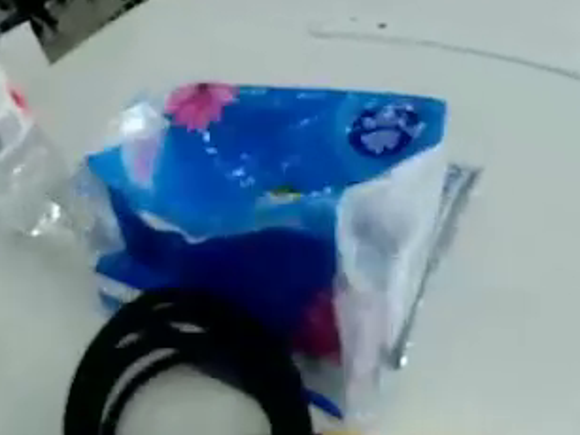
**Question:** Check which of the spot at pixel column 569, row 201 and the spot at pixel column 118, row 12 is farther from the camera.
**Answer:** The spot at pixel column 118, row 12.

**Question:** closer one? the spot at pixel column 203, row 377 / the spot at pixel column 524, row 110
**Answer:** The spot at pixel column 203, row 377.

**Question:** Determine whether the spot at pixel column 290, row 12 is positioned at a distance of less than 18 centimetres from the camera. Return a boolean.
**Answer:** False

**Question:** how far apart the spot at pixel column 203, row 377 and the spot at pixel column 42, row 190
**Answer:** ~16.9 centimetres.

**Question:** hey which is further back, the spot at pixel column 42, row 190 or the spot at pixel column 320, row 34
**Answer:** The spot at pixel column 320, row 34.

